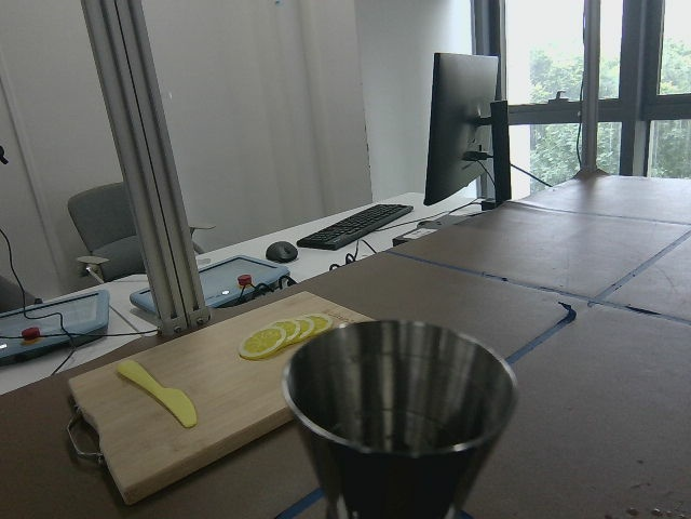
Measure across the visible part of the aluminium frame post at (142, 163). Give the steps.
True size ~ 6.4 cm
Endpoints: (121, 168), (172, 156)
Size in pixels = sqrt((172 - 121)**2 + (168 - 156)**2) = 52 px
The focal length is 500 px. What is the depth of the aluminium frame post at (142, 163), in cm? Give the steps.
Distance from the camera = focal length * true size / size in pixels = 500 * 6.4 / 52 = 61.5 cm
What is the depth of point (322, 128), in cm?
267.9
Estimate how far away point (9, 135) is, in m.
2.103
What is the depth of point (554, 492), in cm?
36.3
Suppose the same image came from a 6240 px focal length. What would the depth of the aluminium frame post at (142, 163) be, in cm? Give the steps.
Distance from the camera = focal length * true size / size in pixels = 6240 * 6.4 / 52 = 768.0 cm
